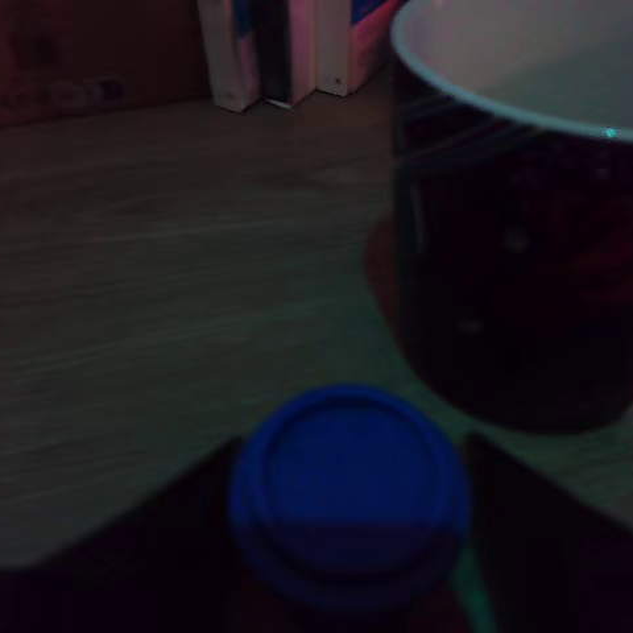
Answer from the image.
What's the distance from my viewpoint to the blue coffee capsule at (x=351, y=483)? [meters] 0.090
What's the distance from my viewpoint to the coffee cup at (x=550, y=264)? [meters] 0.103
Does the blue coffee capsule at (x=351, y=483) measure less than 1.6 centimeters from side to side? no
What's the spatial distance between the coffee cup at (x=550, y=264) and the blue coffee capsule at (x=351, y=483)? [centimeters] 5.1
